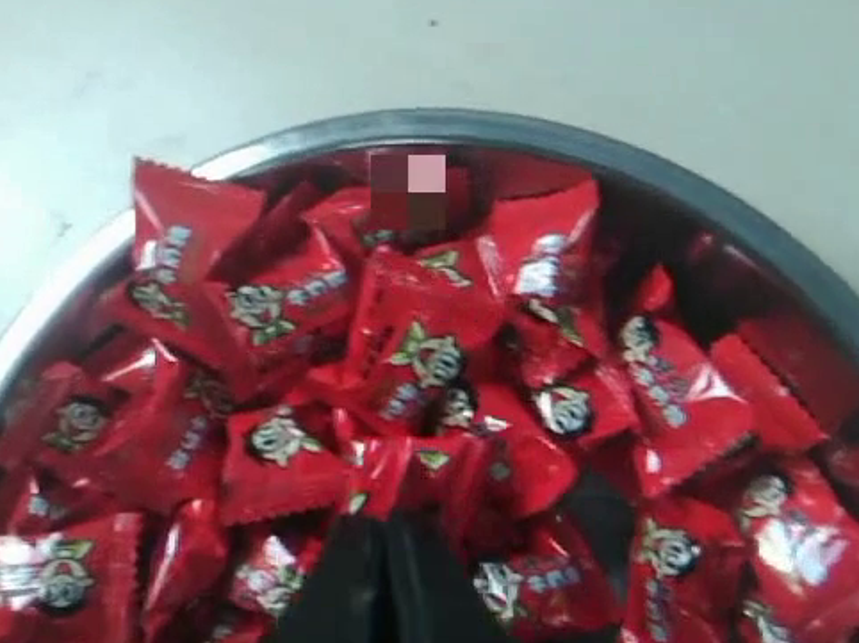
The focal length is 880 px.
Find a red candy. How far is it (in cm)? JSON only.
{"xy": [829, 576], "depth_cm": 17.6}
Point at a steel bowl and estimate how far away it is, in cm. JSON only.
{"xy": [745, 268], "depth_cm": 18.1}
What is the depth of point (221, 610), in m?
0.196
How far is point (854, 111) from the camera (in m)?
0.214
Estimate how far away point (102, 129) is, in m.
0.264
